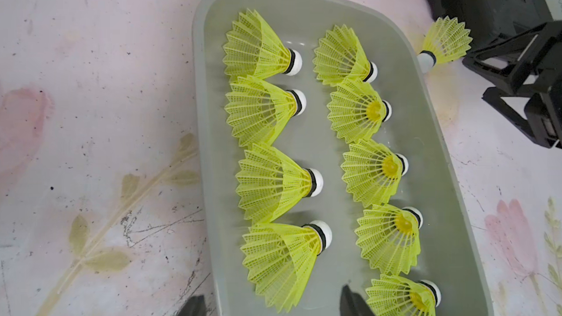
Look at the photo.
[request] How wide should I open the fingers to get around the corner shuttlecock at (358, 109), in cm?
[reply] About 6.2 cm.
[request] Work out how far the corner shuttlecock at (358, 109) is from the camera's viewpoint. I need it in cm.
[reply] About 33.0 cm.
